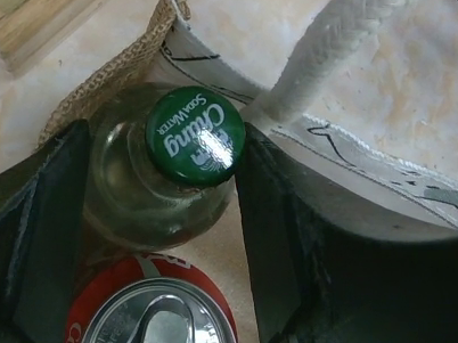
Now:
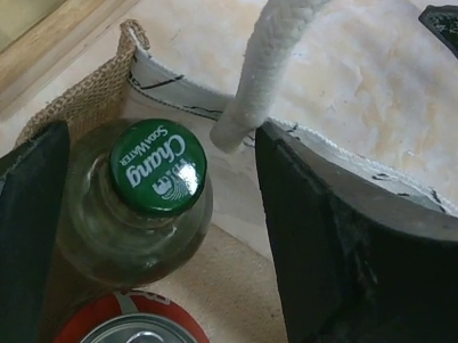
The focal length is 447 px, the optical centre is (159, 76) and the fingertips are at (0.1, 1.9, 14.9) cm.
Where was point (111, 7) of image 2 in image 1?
out of view
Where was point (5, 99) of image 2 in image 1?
[19, 57]
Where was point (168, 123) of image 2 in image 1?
[205, 91]
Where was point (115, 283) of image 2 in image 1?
[137, 245]
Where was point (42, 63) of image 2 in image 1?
[57, 20]
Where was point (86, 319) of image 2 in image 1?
[107, 281]
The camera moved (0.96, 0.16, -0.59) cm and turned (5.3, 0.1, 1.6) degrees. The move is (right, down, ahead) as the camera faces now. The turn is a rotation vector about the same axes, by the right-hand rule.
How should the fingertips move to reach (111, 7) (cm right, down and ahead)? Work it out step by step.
In image 1: out of view, so can't triangulate
Estimated depth ≈ 28.8 cm
Right of the camera = (x − centre x) × depth ÷ focal length = (111 − 159) × 28.8 ÷ 447 = -3.1 cm
Down from the camera = (y − centre y) × depth ÷ focal length = (7 − 76) × 28.8 ÷ 447 = -4.4 cm
Offset = (right, down, depth) − fingertips = (-3.1, -4.4, 28.8) − (0.1, 1.9, 14.9) = (-3.2, -6.3, 13.9) cm
Would the fingertips close on that exact spot? no
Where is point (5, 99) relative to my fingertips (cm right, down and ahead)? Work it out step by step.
In image 1: (19, 57)
Lens distortion: small, but the parallax is too slight for a reliable depth
Estimated depth ≈ 25.5 cm
Right of the camera = (x − centre x) × depth ÷ focal length = (5 − 159) × 25.5 ÷ 447 = -8.8 cm
Down from the camera = (y − centre y) × depth ÷ focal length = (99 − 76) × 25.5 ÷ 447 = 1.3 cm
Offset = (right, down, depth) − fingertips = (-8.8, 1.3, 25.5) − (0.1, 1.9, 14.9) = (-8.9, -0.6, 10.6) cm
Would the fingertips close on that exact spot? no
